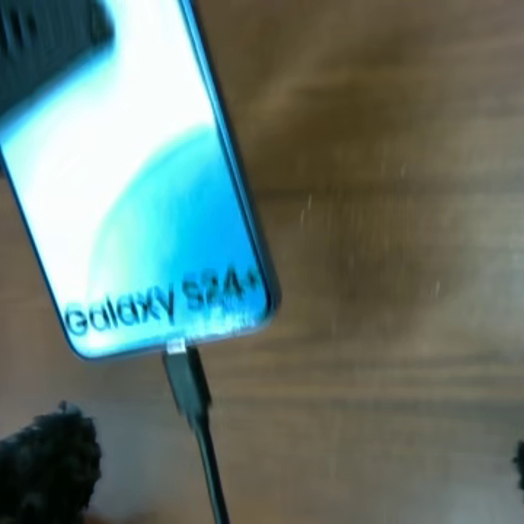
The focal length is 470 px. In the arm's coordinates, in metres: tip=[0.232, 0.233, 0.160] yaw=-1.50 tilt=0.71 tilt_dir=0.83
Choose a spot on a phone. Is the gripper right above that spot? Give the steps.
Phone: pixel (124, 166)
Going straight down, the gripper lands at: (489, 347)
Error right in the picture ~ -0.067 m
Error up in the picture ~ 0.064 m
Picture right, in the arm's axes = (cos(yaw), sin(yaw)) = (cos(-1.50), sin(-1.50)) = (0.071, -0.997)
Picture up, in the arm's axes = (-sin(yaw), cos(yaw)) = (0.997, 0.071)
Move = error right * picture right + error up * picture up = -0.067 * (0.071, -0.997) + 0.064 * (0.997, 0.071) = (0.059, 0.071) m
Target = tip + move = (0.232, 0.233) + (0.059, 0.071) = (0.291, 0.304) m
Length of the move = sqrt(0.059**2 + 0.071**2) = 0.092 m
Lined up (within 0.02 m)? 0.092 >= 0.02, so no
